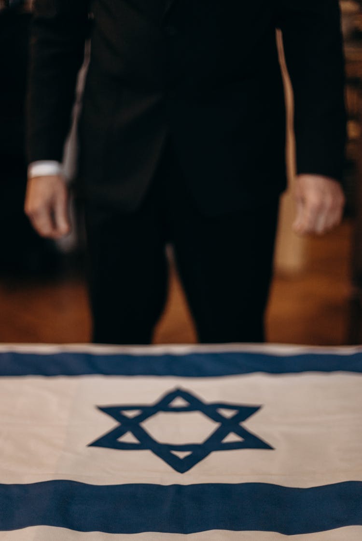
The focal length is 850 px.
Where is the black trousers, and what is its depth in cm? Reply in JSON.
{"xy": [199, 257], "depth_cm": 197.3}
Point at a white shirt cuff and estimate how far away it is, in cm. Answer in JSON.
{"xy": [44, 168], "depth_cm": 191.6}
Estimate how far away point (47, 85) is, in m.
1.917
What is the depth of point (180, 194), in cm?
194.3
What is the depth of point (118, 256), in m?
1.986
